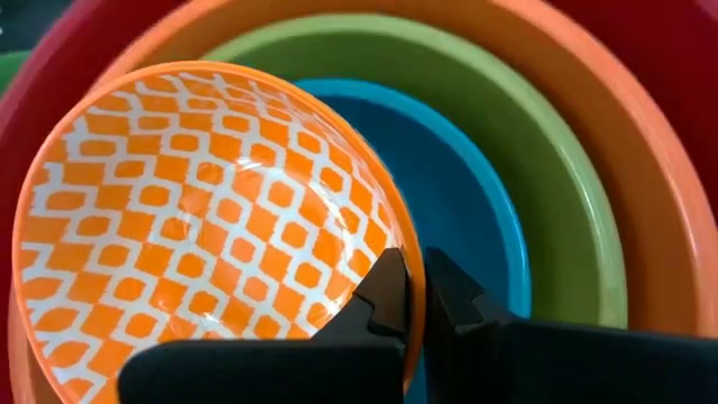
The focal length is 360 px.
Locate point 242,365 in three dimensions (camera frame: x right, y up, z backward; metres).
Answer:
(-0.011, -0.016, -0.035)

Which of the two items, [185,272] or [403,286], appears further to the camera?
[185,272]

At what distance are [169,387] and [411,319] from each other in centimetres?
5.6

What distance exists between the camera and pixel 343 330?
0.060 meters

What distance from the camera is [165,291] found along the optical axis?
146 mm

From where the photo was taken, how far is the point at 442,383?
0.067m

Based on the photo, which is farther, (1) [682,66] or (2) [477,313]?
(1) [682,66]

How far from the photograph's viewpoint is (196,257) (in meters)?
0.150

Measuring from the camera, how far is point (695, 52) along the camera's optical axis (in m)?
0.121

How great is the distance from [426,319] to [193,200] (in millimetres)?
113

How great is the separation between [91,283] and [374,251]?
107 mm

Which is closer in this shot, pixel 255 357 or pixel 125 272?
pixel 255 357

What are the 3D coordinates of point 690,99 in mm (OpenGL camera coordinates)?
(115, 36, -125)

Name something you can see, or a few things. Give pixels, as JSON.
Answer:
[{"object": "lime green bowl", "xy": [549, 146]}, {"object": "blue bowl", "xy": [477, 192]}, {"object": "orange bowl", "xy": [640, 168]}]

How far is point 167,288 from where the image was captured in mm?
146

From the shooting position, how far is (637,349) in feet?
0.111

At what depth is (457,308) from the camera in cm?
6.8

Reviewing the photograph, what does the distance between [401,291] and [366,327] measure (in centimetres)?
1.7
